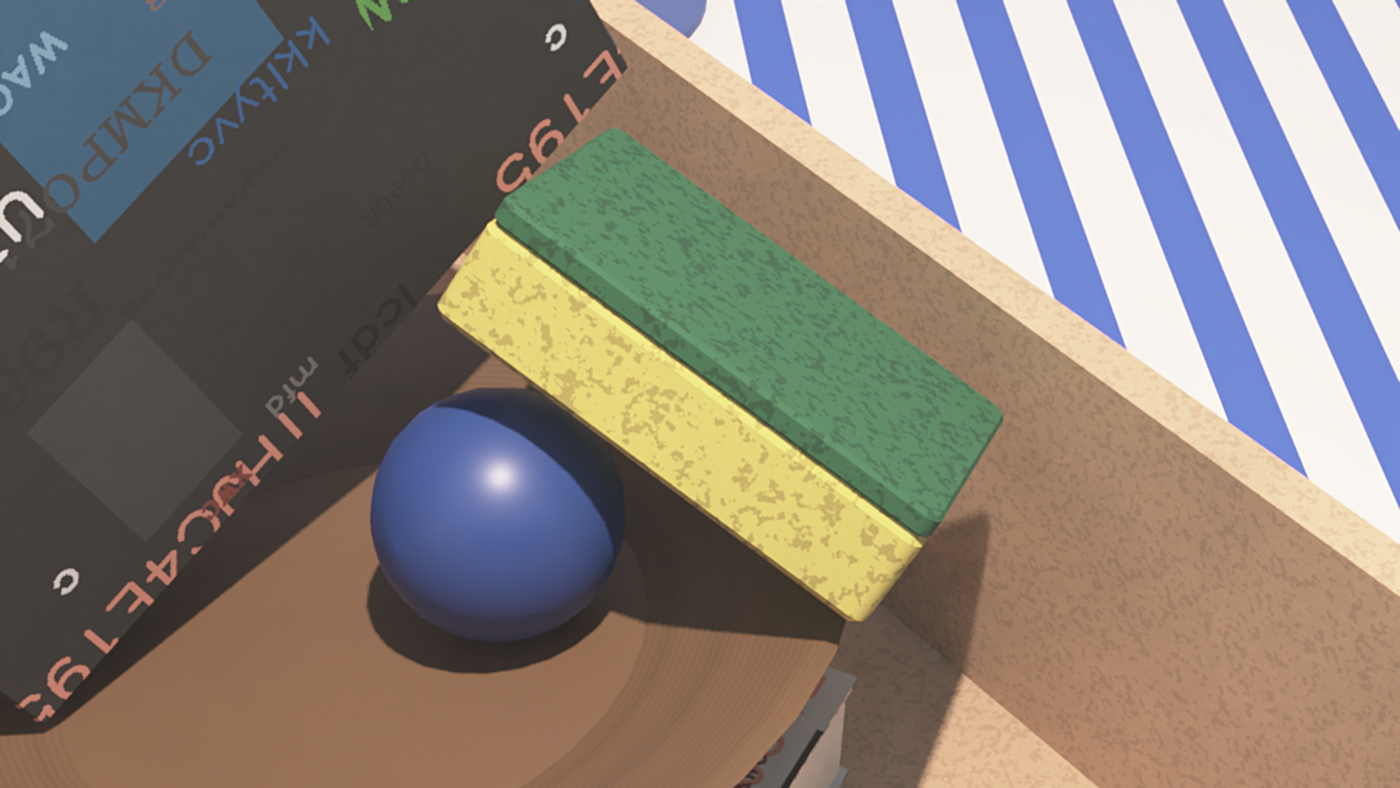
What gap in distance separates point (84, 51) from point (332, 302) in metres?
0.103

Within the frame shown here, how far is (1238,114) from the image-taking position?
881mm

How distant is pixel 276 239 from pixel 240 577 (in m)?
0.100

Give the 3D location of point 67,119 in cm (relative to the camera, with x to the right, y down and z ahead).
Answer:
(-12.2, -5.3, 52.9)

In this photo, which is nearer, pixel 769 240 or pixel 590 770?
pixel 590 770

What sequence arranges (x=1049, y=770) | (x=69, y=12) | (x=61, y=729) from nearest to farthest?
(x=69, y=12), (x=61, y=729), (x=1049, y=770)

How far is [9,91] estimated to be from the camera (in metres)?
0.515

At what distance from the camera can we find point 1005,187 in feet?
2.782

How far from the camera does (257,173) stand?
57.3 cm

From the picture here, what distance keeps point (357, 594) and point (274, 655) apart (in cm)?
2.5

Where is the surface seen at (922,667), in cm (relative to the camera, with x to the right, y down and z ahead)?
(5.6, 6.9, 69.1)

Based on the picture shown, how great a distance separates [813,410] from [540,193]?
0.238ft

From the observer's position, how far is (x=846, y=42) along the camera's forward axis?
2.970 feet

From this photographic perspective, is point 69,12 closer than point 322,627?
Yes

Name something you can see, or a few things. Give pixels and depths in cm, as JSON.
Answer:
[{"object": "ball", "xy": [497, 514], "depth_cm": 57.9}]

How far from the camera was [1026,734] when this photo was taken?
2.216 ft

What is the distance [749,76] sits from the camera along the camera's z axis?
35.00 inches

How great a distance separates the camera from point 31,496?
1.869 ft
